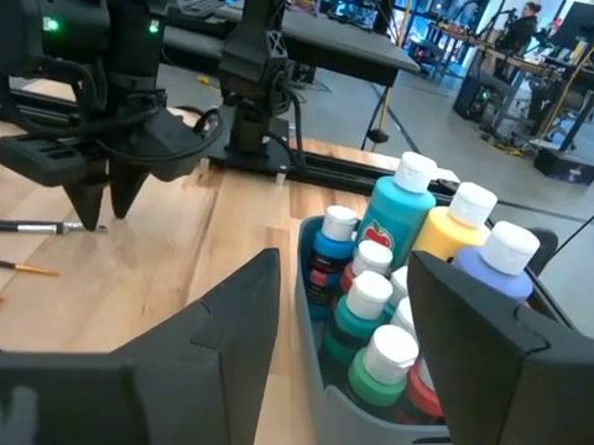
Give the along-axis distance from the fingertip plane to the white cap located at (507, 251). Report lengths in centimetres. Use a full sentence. The along-axis distance from the fingertips to the white cap located at (507, 251) works out to 12.1 centimetres.
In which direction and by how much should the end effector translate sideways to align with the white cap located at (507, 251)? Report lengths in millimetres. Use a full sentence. Compared with the fingertips, the white cap located at (507, 251) sits off to the side by 105 millimetres right.
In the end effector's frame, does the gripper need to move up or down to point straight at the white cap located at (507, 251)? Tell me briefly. It's down in the gripper's frame.
